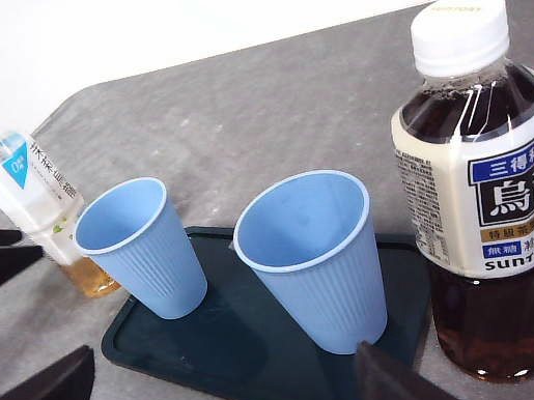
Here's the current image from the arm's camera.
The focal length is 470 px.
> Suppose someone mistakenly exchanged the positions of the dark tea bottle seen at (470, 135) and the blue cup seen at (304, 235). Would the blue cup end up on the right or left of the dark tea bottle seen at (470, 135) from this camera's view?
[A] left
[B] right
B
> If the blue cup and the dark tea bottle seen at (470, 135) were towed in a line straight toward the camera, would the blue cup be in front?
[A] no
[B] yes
A
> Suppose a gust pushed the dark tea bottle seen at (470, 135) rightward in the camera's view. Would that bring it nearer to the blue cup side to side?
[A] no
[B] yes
A
